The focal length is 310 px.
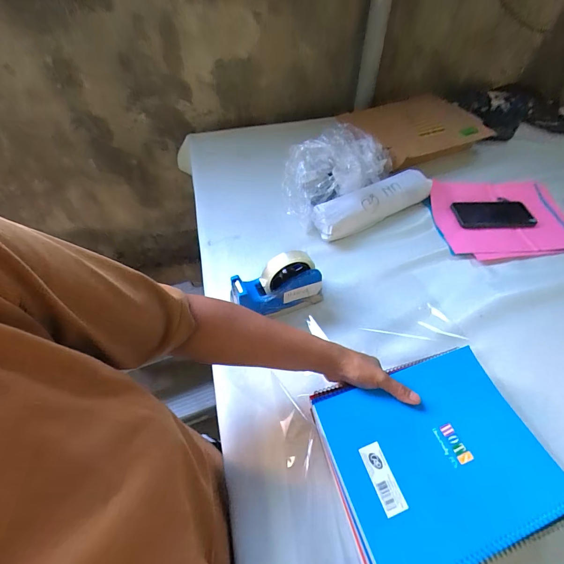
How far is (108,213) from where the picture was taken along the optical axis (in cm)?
116.5

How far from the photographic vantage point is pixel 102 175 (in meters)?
1.084

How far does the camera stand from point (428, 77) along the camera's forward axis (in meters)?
1.030

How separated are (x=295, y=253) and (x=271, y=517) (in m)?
0.367

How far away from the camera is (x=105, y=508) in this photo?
177 millimetres

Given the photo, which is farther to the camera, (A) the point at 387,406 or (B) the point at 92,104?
(B) the point at 92,104

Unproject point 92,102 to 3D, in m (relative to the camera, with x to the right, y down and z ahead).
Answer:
(-0.560, -0.530, 0.923)

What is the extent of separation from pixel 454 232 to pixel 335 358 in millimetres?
476

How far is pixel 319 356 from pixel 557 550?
35.0cm

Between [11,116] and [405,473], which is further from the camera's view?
[11,116]

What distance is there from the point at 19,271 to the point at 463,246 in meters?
0.736

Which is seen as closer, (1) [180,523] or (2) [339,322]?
(1) [180,523]

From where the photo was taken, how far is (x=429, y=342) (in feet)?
1.733

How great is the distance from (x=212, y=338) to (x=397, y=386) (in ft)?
0.811

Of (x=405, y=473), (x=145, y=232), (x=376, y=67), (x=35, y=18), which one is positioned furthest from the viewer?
(x=145, y=232)

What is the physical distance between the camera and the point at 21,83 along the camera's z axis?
85.4 cm

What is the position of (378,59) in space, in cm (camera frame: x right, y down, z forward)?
(30.6, -70.6, 99.2)

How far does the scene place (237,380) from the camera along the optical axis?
48.7cm

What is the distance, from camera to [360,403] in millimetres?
403

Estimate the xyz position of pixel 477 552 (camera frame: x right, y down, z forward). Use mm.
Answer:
(202, 280, 323)

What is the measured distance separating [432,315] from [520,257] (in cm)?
26.0

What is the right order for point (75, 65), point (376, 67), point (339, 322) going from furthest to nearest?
point (376, 67) > point (75, 65) > point (339, 322)

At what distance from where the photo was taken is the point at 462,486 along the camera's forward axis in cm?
36.1
